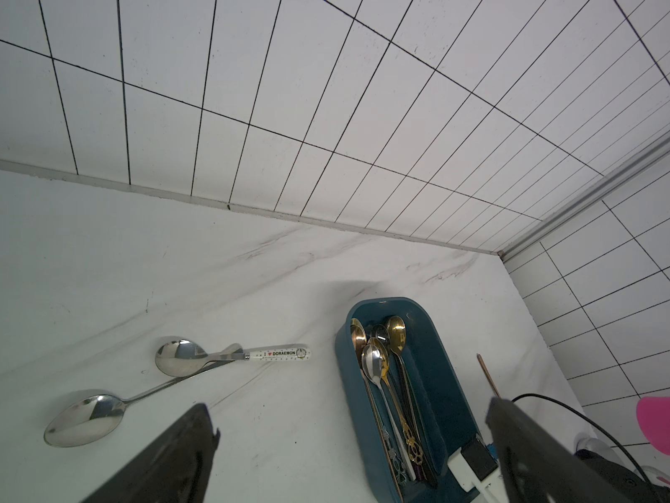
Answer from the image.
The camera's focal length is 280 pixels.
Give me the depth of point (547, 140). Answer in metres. Approximately 0.518 metres.
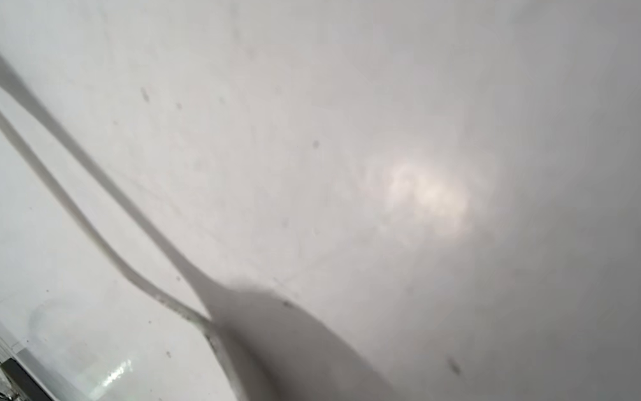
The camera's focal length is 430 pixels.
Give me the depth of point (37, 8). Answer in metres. Approximately 0.069 metres.
